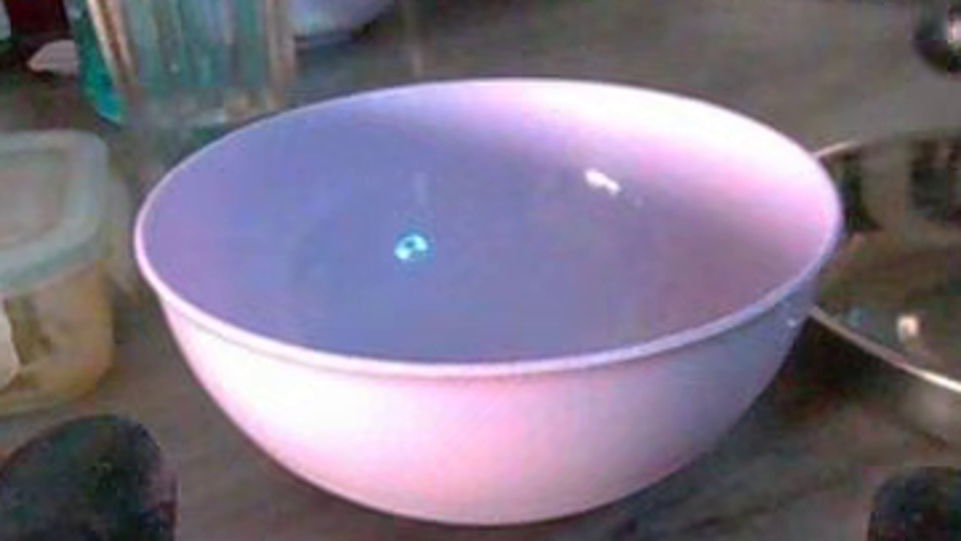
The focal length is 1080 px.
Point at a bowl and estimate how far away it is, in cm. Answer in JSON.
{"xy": [475, 302], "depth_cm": 27.4}
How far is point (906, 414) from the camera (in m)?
0.239
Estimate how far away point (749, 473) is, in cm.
24.4
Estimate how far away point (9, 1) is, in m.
0.547
